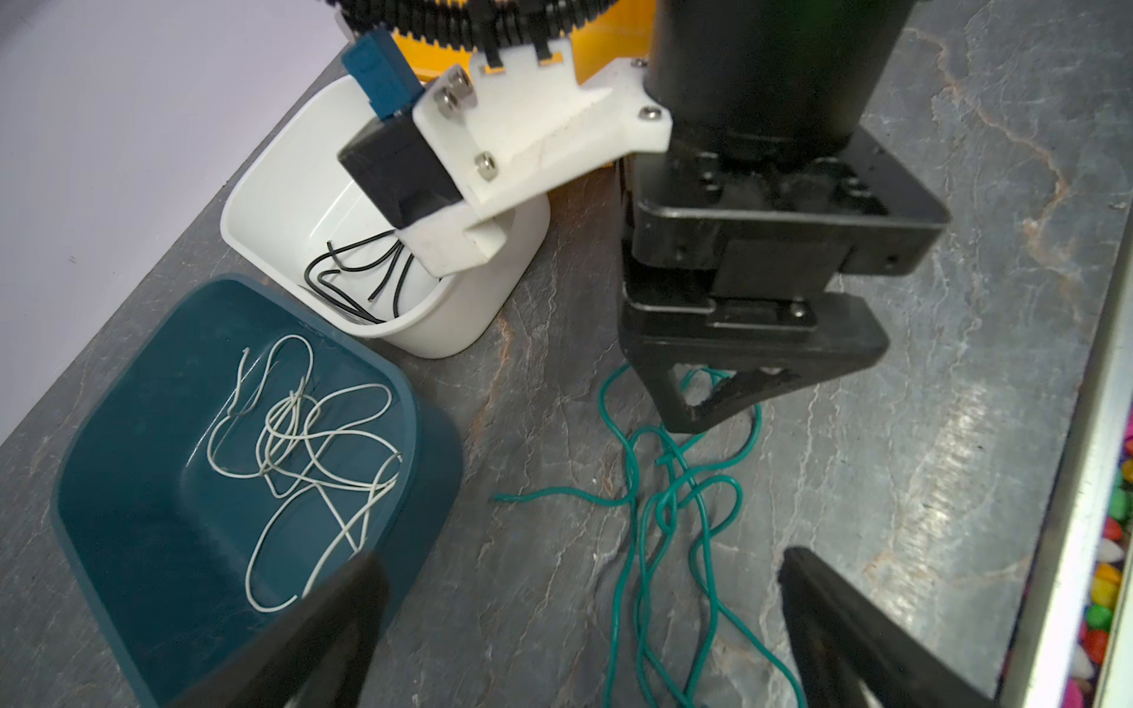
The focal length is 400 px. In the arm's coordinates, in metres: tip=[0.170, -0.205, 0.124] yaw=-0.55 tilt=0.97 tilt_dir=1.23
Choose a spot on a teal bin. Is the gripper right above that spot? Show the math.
Teal bin: at (159, 527)
Where the gripper would land: (638, 572)
Error right in the picture ≈ -0.303 m
Error up in the picture ≈ 0.026 m
Picture right, in the arm's axes = (cos(yaw), sin(yaw)) = (cos(-0.55), sin(-0.55)) = (0.853, -0.523)
Picture up, in the arm's axes = (-sin(yaw), cos(yaw)) = (0.523, 0.853)
Move = error right * picture right + error up * picture up = -0.303 * (0.853, -0.523) + 0.026 * (0.523, 0.853) = (-0.245, 0.181) m
Goal = tip + move = (0.170, -0.205) + (-0.245, 0.181) = (-0.075, -0.024) m
Length of the move = sqrt((-0.245)^2 + 0.181^2) = 0.305 m
Lined up (within 0.02 m)? 0.305 >= 0.02, so no
